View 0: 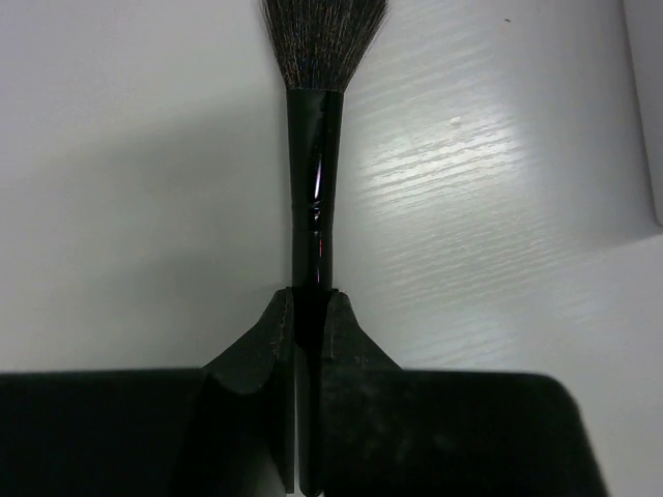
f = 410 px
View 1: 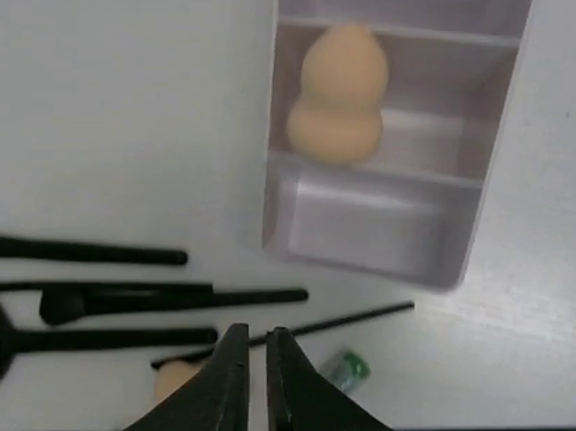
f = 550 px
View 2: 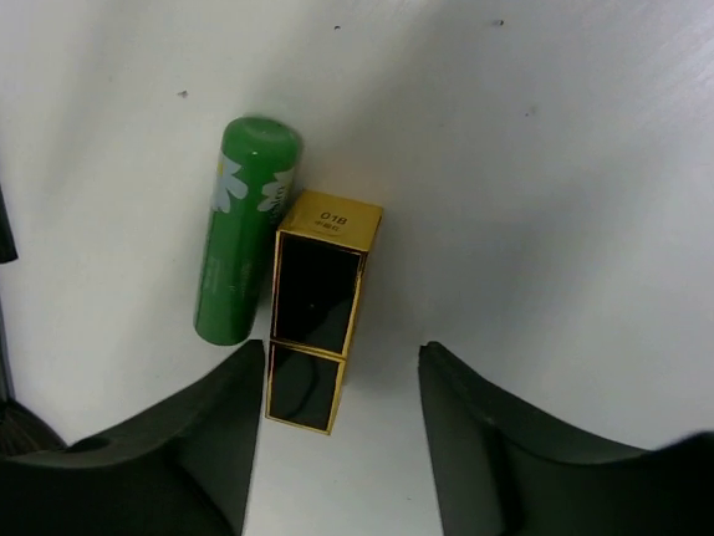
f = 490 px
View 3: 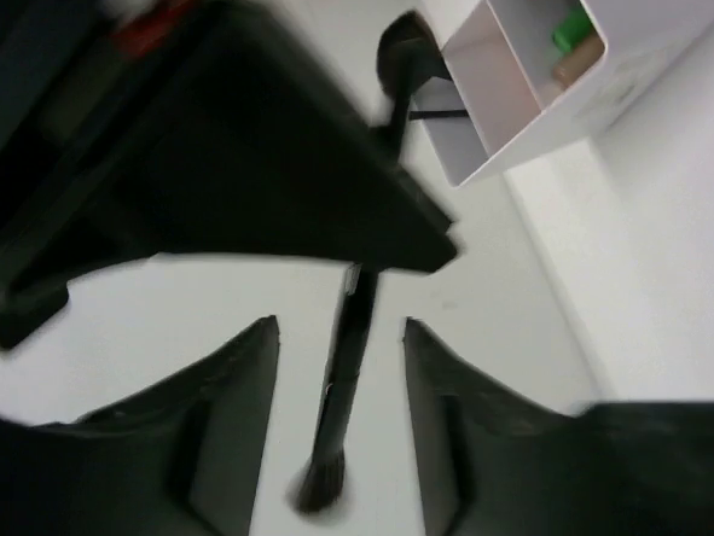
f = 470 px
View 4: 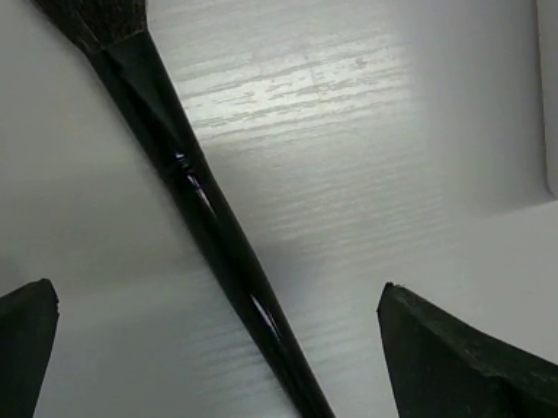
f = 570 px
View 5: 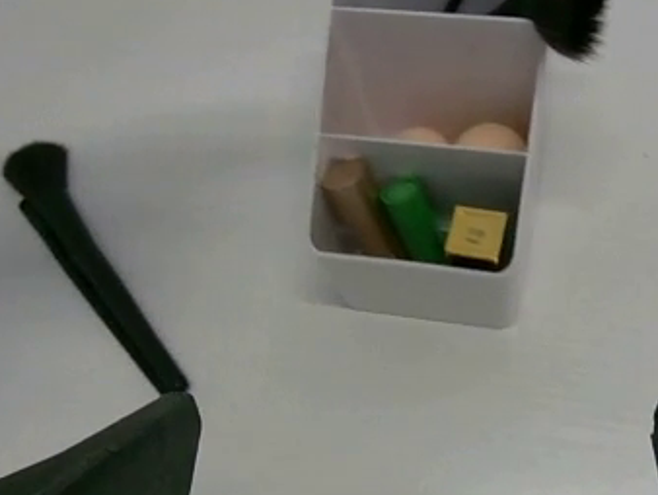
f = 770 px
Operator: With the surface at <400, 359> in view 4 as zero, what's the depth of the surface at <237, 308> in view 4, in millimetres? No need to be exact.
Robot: Roughly 49 millimetres
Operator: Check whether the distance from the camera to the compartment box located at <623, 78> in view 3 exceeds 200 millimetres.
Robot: Yes
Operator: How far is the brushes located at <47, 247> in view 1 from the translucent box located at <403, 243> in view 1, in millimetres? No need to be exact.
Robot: Roughly 224 millimetres
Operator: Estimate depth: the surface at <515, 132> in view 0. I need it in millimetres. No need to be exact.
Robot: Roughly 141 millimetres
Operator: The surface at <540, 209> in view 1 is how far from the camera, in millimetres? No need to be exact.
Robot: Roughly 311 millimetres
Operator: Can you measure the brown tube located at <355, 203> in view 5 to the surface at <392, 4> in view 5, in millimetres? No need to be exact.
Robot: Roughly 108 millimetres
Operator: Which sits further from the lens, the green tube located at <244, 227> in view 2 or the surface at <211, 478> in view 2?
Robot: The green tube located at <244, 227> in view 2
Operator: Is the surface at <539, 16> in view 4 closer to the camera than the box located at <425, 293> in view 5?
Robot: Yes
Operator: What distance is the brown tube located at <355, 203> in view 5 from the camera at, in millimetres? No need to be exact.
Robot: Roughly 348 millimetres
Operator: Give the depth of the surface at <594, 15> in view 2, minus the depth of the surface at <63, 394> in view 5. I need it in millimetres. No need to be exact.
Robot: -324 millimetres
